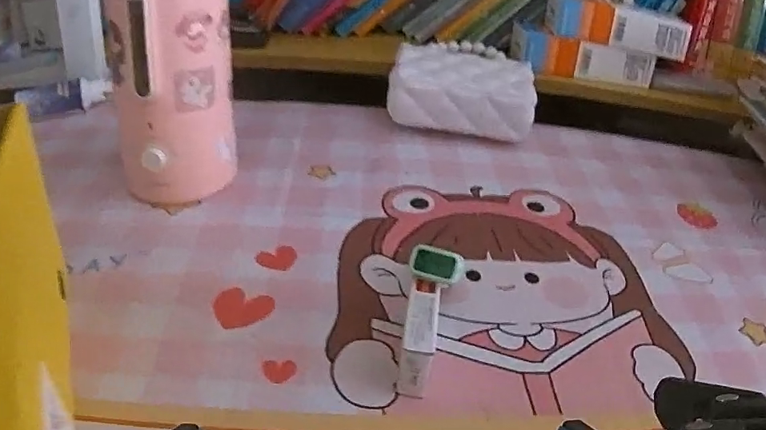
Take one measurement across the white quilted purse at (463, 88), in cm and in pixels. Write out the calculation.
Physical span: about 12.1 cm
Opposite edges: (389, 77), (536, 99)
Span in pixels = sqrt((536 - 389)^2 + (99 - 77)^2) = 149 px
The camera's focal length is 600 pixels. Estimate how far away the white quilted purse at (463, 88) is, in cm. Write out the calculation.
Distance from the camera = focal length * physical span / span in pixels = 600 * 12.1 / 149 = 48.7 cm
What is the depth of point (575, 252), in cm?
38.2
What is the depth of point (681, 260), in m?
0.388
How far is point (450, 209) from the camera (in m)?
0.410
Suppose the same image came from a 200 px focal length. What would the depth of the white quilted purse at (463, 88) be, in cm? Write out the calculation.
Distance from the camera = focal length * physical span / span in pixels = 200 * 12.1 / 149 = 16.2 cm
